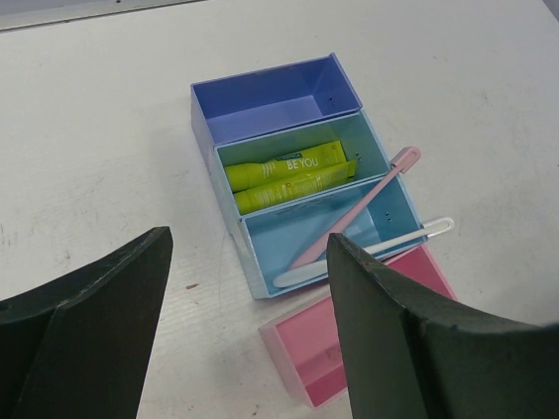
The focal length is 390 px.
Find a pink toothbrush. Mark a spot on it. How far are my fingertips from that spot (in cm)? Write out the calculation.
Where the fingertips would meet: at (247, 239), depth ≈ 14.9 cm
Pink toothbrush: at (408, 156), depth ≈ 37.8 cm
Ahead = object depth - fingertip depth = 37.8 - 14.9 = 22.9 cm
Right of the fingertips ≈ 14.9 cm
Down from the fingertips ≈ -5.5 cm
Straight-line distance = √(ahead² + right² + down²) = √(22.9² + 14.9² + (-5.5)²) = 27.9 cm
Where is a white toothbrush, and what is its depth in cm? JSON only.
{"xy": [435, 227], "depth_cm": 36.2}
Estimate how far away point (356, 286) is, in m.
0.102
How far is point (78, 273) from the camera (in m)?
0.097
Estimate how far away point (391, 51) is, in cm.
55.2
